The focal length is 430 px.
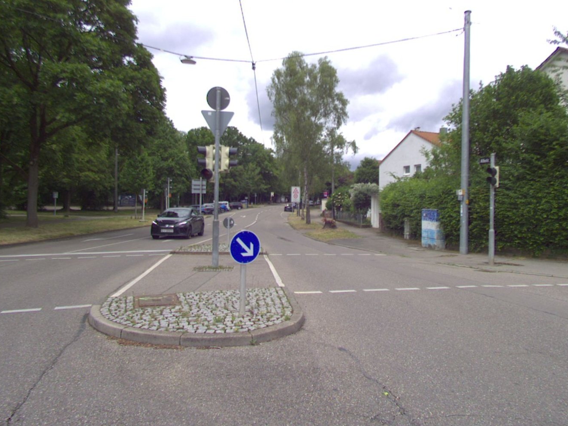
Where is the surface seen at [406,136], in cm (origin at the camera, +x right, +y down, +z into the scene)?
(1407, -856, 4904)

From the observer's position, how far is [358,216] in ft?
115

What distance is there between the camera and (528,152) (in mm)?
14824

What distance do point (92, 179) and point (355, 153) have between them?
86.4 ft

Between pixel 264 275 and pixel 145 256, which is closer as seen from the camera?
pixel 264 275

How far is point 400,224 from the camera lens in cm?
2236

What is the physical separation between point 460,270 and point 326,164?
75.6ft

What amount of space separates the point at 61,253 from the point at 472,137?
55.1 feet

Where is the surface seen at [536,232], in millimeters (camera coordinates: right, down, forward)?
(8746, 658, 14793)

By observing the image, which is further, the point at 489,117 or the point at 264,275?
the point at 489,117

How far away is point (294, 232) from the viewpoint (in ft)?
104

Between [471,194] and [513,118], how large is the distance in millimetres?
3227

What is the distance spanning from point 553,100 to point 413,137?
3238 cm

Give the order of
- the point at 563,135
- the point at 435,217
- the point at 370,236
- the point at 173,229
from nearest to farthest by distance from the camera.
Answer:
1. the point at 563,135
2. the point at 435,217
3. the point at 173,229
4. the point at 370,236

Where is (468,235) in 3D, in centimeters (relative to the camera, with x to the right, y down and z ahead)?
(711, 85, 1645)

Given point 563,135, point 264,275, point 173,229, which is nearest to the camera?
point 264,275

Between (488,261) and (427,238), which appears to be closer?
(488,261)

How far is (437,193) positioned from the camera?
18.0m

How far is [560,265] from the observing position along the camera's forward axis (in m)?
13.7

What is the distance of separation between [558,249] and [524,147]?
3.51 m

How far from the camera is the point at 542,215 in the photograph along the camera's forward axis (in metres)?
14.1

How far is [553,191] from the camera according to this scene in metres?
13.9

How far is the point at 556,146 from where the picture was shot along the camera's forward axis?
14.0 m
